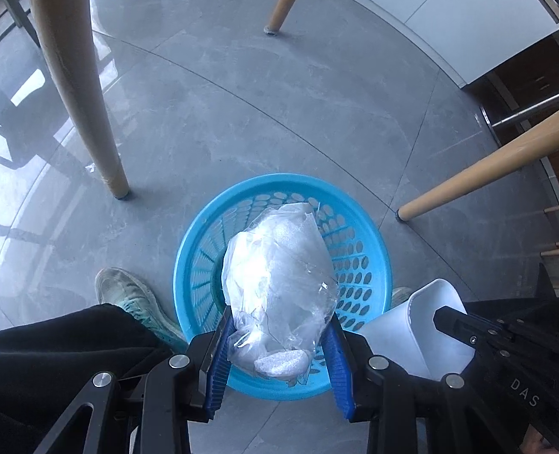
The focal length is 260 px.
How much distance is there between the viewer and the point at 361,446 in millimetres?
507

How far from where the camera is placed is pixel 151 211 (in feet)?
1.610

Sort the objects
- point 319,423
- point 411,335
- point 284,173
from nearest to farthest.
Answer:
point 411,335 → point 284,173 → point 319,423

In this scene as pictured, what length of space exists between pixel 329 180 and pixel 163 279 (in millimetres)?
427

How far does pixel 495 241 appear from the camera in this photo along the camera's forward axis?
77.7 centimetres

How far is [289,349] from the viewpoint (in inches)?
3.07

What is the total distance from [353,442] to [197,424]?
411mm

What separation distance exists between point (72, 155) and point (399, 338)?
0.684m

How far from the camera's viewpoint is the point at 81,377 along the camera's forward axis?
15.8cm

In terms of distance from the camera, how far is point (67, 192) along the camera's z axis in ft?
1.457

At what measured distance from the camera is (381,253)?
32.1 centimetres

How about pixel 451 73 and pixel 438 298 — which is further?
pixel 451 73

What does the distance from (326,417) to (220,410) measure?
0.844 feet

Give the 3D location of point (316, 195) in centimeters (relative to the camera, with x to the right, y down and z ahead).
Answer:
(4.7, -4.1, 33.0)

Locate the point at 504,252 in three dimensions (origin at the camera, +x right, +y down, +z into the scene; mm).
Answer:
(931, 78, 791)

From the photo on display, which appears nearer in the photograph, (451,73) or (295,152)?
(295,152)

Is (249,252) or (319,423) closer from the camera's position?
(249,252)

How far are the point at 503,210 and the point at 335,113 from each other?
86.0 centimetres

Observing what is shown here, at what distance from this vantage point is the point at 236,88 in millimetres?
589

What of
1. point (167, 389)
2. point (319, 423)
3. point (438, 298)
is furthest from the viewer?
point (319, 423)

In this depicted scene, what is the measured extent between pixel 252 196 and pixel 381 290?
204 mm

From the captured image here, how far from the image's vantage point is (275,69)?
2.062 feet

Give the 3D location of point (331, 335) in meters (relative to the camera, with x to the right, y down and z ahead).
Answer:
(0.019, 0.039, 0.087)
